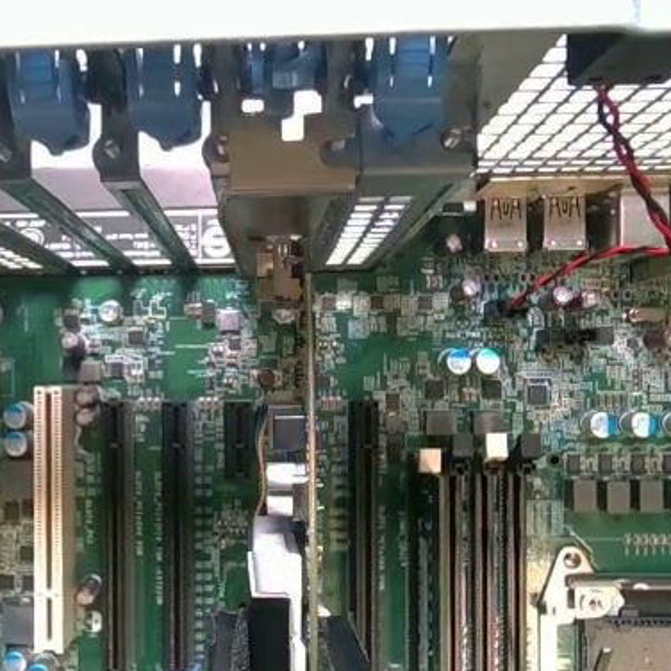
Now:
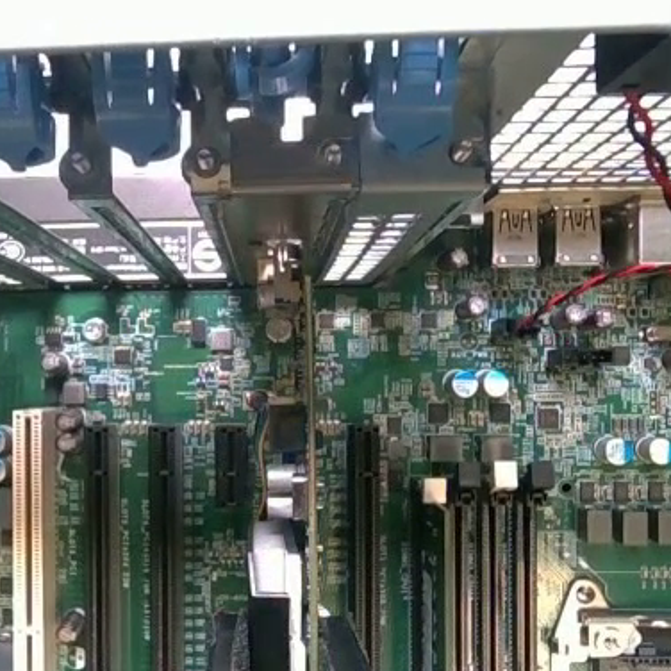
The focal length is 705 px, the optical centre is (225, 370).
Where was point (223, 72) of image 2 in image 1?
[241, 67]
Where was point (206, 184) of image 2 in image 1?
[223, 168]
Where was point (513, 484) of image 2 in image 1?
[503, 454]
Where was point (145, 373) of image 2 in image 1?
[157, 353]
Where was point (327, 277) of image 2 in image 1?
[329, 261]
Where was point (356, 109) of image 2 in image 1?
[357, 101]
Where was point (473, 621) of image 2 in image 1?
[467, 585]
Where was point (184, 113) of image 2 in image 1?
[205, 103]
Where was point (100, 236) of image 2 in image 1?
[118, 223]
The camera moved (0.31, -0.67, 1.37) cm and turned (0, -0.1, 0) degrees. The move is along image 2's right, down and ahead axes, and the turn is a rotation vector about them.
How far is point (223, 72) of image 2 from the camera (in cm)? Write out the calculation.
Match in image 1: (241, 67)
Lens distortion: small
With the camera's turn undone = (241, 67) rotated by (0, 0.1, 0) degrees = (242, 67)
Shift in x = 242 - 223 = 19 px
Pixels from centre = 242 - 225 = 17 px
Depth = (focal length × move right - pixels from centre × move ahead) / shift = (705 × 0.31 - 17 × 1.37) / 19 = (218.55 - 23.29) / 19 = 195.26 / 19 = 10.3 cm
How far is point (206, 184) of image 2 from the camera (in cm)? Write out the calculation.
Match in image 1: (223, 168)
Lens distortion: small
With the camera's turn undone = (223, 168) rotated by (0, 0.1, 0) degrees = (224, 168)
Shift in x = 224 - 206 = 18 px
Pixels from centre = 224 - 225 = -1 px
Depth = (focal length × move right - pixels from centre × move ahead) / shift = (705 × 0.31 - (-1) × 1.37) / 18 = (218.55 - (-1.37)) / 18 = 219.92 / 18 = 12.2 cm
